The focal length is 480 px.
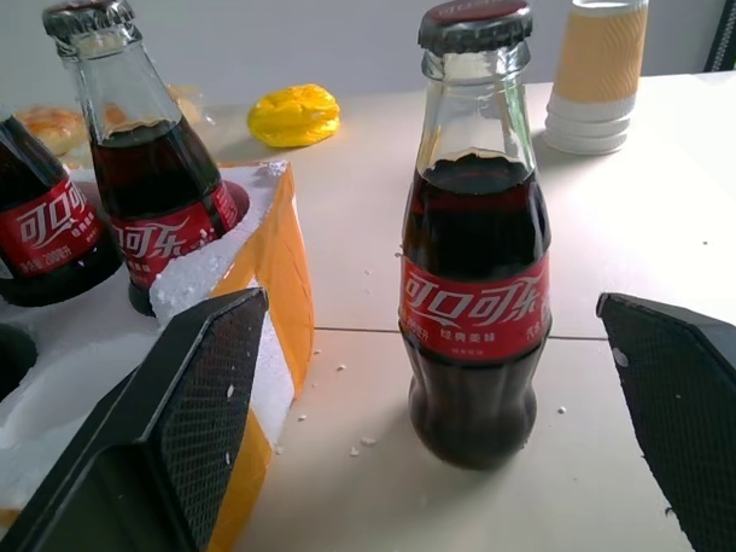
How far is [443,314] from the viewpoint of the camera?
0.156 meters

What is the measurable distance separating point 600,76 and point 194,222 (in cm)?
37.6

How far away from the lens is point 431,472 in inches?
8.01

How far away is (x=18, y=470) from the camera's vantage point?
11.6cm

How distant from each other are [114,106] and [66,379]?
0.105 metres

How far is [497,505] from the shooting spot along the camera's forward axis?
0.190 metres

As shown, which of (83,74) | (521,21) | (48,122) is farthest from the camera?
(48,122)

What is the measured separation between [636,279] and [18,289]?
334 millimetres

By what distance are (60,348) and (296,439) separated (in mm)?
109

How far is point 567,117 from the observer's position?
0.424m

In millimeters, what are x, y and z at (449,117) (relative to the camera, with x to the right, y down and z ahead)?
(23, -45, 135)

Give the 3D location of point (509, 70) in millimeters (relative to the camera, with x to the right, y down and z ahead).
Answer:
(39, -56, 129)

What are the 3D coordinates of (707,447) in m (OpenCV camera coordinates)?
(0.049, 0.025, 0.069)

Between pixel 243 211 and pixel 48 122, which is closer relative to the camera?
pixel 243 211

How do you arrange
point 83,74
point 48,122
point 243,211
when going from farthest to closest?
1. point 48,122
2. point 243,211
3. point 83,74

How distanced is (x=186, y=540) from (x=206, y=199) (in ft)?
0.491

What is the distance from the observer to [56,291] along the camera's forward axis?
0.219 m

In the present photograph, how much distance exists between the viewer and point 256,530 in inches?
7.56

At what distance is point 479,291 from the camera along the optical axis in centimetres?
14.8

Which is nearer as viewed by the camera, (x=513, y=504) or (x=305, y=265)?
(x=513, y=504)

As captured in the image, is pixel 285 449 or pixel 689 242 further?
pixel 689 242

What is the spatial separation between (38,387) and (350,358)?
0.140 metres

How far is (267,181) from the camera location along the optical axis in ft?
0.753
